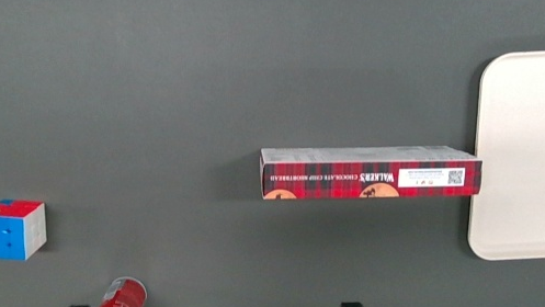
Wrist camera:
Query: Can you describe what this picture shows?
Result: A red tartan shortbread box, a pale tray, a colourful puzzle cube and a red can-like object are spread out on a plain grey surface.
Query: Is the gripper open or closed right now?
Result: It looks open, with only small dark tips showing, set apart along the bottom edge.
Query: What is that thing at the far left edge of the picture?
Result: A puzzle cube
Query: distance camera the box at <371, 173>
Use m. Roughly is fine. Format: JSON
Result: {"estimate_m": 0.46}
